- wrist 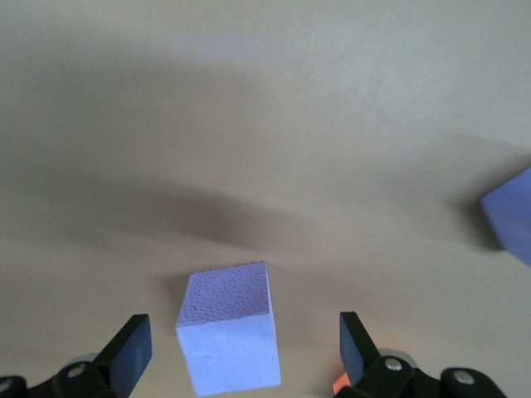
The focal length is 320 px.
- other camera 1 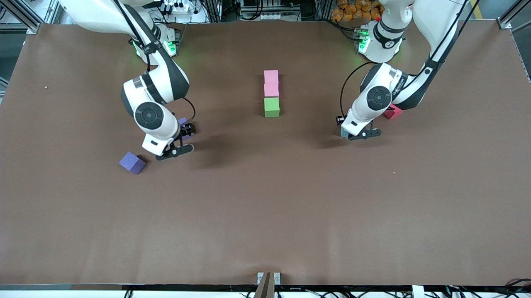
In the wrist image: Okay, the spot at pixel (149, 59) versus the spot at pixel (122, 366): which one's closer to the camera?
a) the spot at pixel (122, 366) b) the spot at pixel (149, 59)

a)

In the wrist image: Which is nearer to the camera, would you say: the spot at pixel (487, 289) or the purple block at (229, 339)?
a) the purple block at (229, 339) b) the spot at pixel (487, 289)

a)

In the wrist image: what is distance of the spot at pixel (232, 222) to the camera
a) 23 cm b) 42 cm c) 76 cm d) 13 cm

a)

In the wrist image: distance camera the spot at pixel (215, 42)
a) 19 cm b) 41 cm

a)

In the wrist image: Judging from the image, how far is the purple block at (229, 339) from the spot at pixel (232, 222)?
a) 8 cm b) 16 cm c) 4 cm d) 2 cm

a)

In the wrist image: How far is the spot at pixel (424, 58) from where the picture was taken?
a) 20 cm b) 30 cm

a)

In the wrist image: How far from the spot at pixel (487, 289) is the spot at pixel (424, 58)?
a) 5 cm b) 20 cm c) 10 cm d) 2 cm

b)

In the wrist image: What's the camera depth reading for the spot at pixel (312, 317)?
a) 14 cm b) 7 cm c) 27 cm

c)

